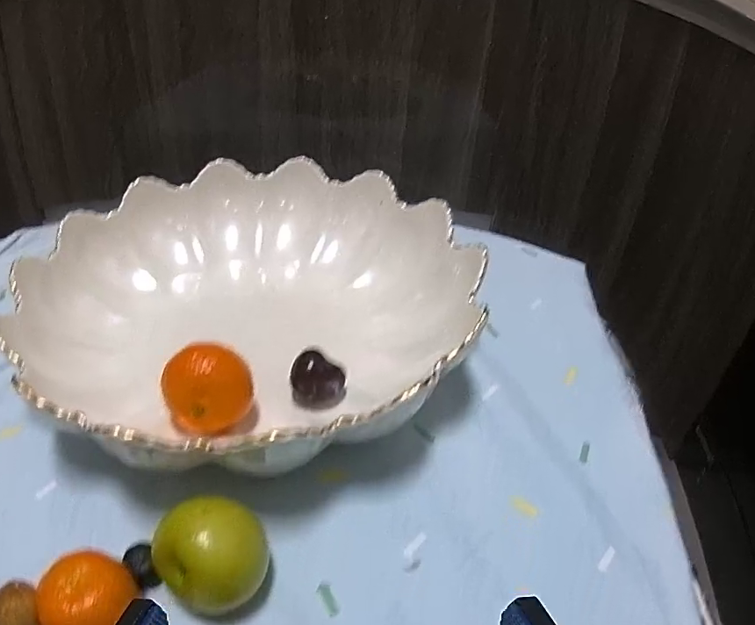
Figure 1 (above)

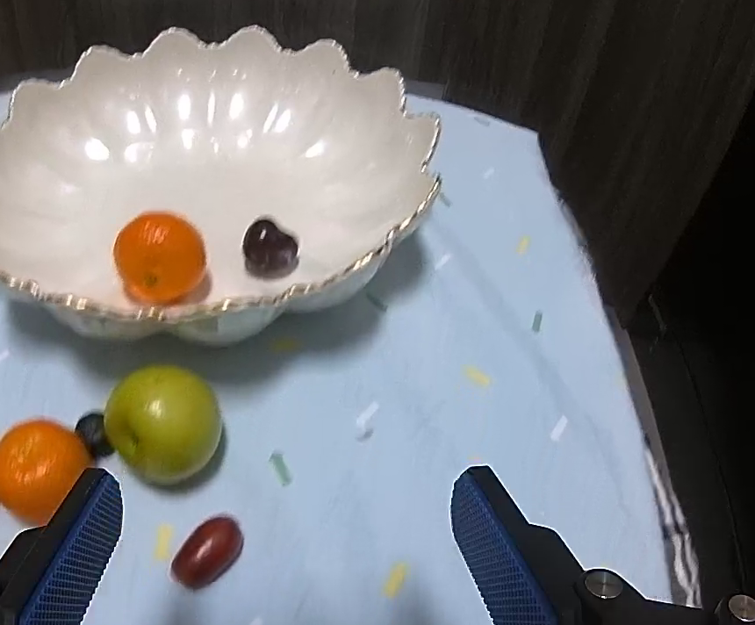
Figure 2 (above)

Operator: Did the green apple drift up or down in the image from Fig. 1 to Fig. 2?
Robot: Up
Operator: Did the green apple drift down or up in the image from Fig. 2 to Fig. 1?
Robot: Down
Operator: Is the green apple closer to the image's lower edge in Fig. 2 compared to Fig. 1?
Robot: No
